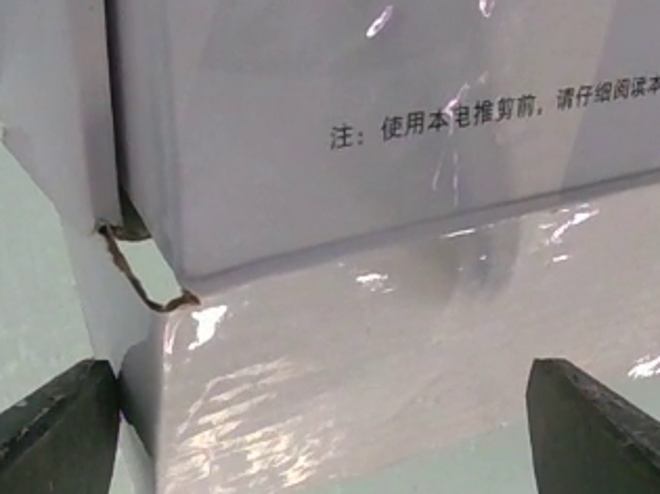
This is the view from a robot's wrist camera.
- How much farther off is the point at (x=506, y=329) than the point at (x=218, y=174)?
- 4.8 cm.
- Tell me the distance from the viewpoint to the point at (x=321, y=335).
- 13.5 cm.
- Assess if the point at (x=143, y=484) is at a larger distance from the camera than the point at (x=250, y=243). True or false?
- True.
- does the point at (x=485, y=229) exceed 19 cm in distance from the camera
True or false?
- False.
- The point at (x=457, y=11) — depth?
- 12.2 cm.
